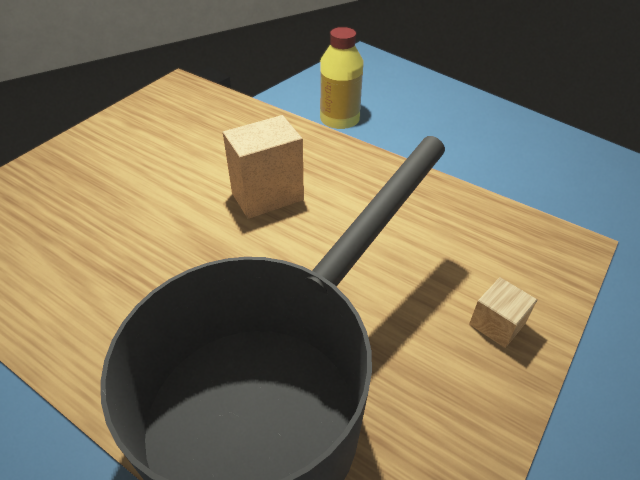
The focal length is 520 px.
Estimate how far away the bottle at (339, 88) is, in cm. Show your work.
Physical span ≈ 12.2 cm
Edge pixels: (337, 128), (344, 27)
Span in pixels = √((344 - 337)² + (128 - 27)²) = 101 px
Depth = focal length × physical span / span in pixels = 520 × 12.2 / 101 = 62.8 cm
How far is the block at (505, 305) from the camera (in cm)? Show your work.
Physical span ≈ 4.9 cm
Edge pixels: (486, 335), (517, 288)
Span in pixels = √((517 - 486)² + (335 - 288)²) = 56 px
Depth = focal length × physical span / span in pixels = 520 × 4.9 / 56 = 45.5 cm
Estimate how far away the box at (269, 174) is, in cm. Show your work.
Physical span ≈ 9.3 cm
Edge pixels: (255, 122), (278, 207)
Span in pixels = √((278 - 255)² + (207 - 122)²) = 88 px
Depth = focal length × physical span / span in pixels = 520 × 9.3 / 88 = 55.0 cm
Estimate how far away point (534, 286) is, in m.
0.492
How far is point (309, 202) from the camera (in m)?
0.573
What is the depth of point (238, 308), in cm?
42.6
